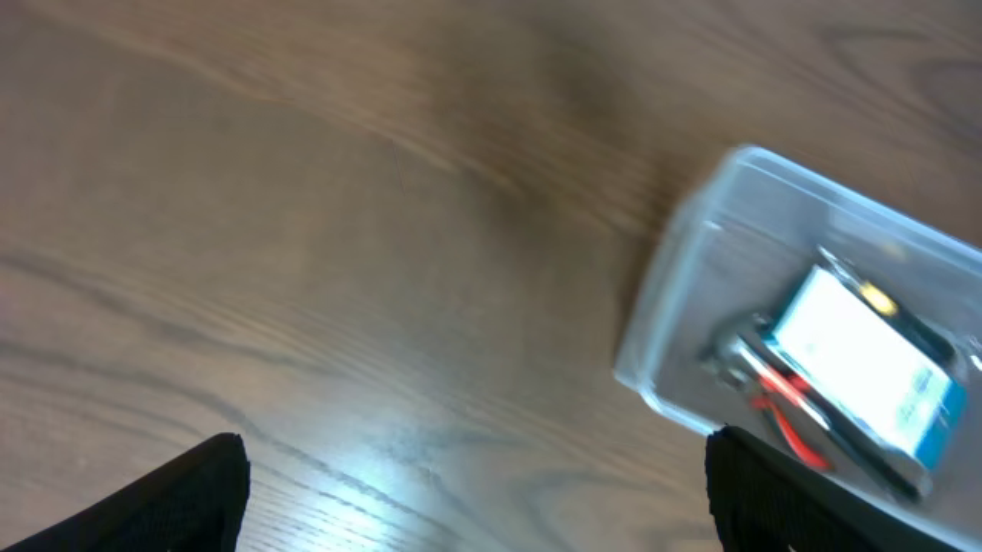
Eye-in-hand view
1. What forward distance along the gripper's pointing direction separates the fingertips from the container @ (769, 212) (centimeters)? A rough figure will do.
33 centimeters
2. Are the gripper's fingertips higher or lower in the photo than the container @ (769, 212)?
Lower
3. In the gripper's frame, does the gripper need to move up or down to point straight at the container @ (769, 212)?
Down
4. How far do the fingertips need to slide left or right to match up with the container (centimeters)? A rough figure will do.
Right by 23 centimeters
